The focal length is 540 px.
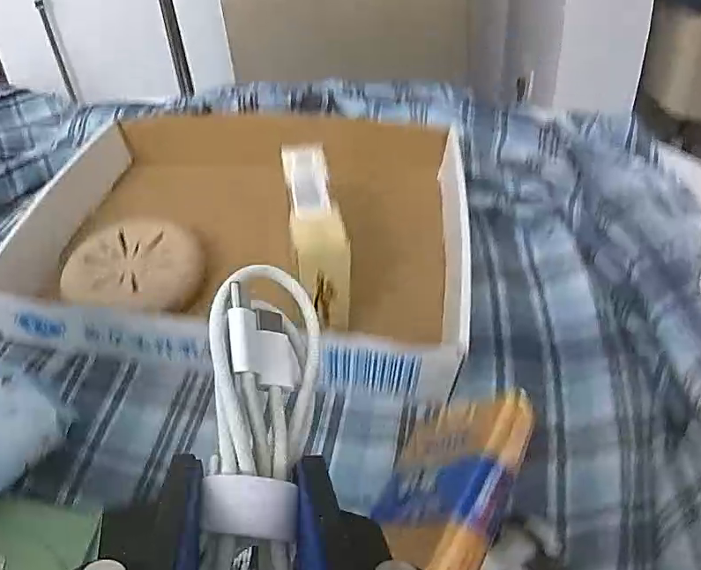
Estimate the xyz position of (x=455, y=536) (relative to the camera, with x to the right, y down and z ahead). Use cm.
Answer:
(3.4, 7.2, 14.6)

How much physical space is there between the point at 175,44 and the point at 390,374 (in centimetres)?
129.1

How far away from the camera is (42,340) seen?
9.70 inches

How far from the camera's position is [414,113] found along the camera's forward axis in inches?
15.38

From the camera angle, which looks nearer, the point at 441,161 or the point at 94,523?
the point at 94,523

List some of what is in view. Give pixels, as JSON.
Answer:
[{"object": "open cardboard box", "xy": [452, 273]}, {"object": "coiled white charging cable", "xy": [262, 378]}]

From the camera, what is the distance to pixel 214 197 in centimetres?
34.4

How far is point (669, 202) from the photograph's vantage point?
11.80 inches

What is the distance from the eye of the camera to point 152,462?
21.2cm

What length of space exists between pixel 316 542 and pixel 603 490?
6.68 inches

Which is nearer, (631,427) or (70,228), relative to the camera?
(631,427)

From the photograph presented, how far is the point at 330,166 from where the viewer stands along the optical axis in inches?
14.27

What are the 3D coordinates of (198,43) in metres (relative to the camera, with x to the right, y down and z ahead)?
(-0.444, -0.774, 1.550)

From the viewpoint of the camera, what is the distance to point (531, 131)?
35.7 centimetres

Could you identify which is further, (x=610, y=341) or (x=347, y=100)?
(x=347, y=100)

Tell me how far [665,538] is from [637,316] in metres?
0.110

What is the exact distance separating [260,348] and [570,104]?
137.3 cm

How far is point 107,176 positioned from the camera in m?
0.348
